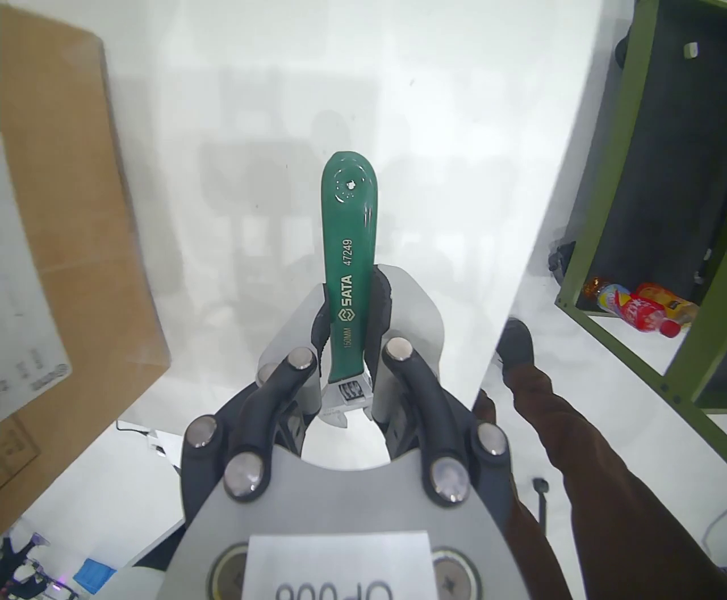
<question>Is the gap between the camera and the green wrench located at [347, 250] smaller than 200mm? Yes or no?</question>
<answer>yes</answer>
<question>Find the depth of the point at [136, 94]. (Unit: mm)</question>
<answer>That's 148mm.</answer>
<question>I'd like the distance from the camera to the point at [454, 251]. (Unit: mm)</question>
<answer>Looks like 160mm.</answer>
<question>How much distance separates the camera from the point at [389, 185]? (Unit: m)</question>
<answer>0.151m.</answer>
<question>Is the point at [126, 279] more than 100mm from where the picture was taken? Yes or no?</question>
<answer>yes</answer>
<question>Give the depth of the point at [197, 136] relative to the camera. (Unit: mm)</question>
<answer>Roughly 155mm.</answer>
